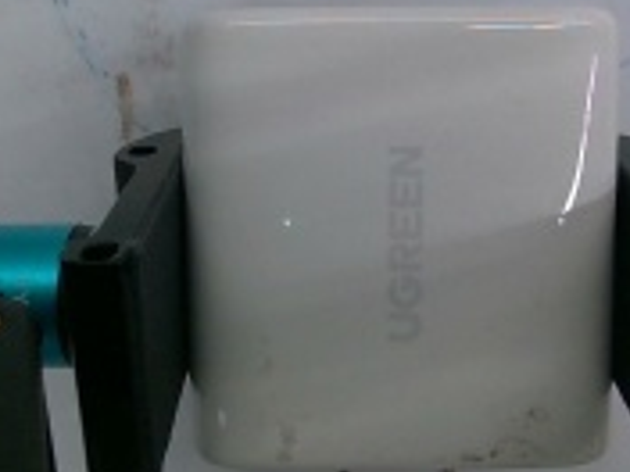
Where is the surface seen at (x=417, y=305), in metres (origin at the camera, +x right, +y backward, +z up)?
(0.011, -0.086, -0.008)

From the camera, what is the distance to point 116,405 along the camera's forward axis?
0.250 ft

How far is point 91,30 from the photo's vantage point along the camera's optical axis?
0.119 metres

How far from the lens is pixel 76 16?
4.66 inches

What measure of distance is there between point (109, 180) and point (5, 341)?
0.182 ft

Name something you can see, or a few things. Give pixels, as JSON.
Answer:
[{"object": "white UGREEN wall charger", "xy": [402, 234]}]

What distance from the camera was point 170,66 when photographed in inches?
4.69

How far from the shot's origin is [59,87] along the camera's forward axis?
120 mm

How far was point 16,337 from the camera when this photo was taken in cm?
6.9

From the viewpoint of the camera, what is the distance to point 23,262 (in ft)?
0.272

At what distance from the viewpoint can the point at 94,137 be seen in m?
0.121

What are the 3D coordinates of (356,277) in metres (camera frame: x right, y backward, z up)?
(0.004, -0.086, -0.004)
